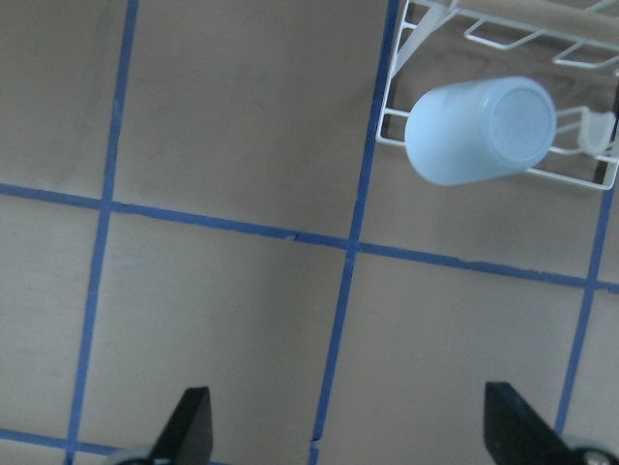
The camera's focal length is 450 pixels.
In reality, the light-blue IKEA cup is 0.064 meters wide.
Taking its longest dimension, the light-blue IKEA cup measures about 0.103 meters.
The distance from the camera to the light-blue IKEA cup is 0.276 meters.
